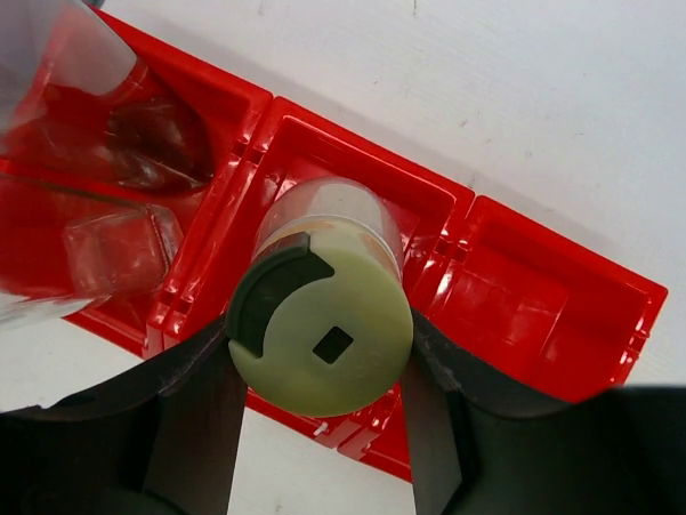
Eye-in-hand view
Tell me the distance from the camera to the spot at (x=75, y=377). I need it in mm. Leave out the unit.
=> 314
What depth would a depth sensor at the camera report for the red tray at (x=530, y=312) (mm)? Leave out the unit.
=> 314
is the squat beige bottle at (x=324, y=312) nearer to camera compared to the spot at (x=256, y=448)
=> Yes
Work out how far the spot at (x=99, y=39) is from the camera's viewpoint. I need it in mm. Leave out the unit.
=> 182
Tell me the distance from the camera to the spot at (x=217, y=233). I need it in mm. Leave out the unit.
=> 237
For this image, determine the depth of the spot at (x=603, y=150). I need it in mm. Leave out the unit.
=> 316
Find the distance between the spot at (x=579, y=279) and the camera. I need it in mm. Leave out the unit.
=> 268
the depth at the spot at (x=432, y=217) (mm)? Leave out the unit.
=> 263
